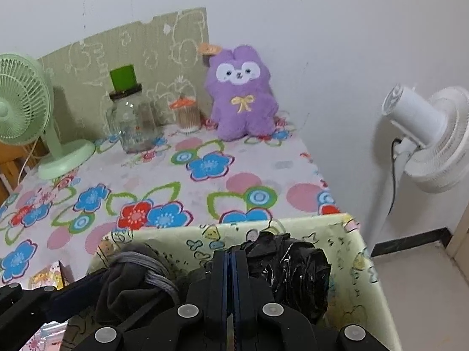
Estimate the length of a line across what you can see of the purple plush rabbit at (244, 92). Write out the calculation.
Actual span ≈ 12.1 cm
Opposite edges: (212, 97), (270, 88)
Apparent span = sqrt((270 - 212)^2 + (97 - 88)^2) = 59 px
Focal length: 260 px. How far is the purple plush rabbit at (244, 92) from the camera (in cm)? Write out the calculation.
Distance from the camera = focal length * actual span / apparent span = 260 * 12.1 / 59 = 53.3 cm
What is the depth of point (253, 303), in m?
0.083
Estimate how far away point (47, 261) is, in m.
0.311
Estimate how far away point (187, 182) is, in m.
0.421
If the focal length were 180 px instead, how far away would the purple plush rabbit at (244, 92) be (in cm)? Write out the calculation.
Distance from the camera = focal length * actual span / apparent span = 180 * 12.1 / 59 = 36.9 cm
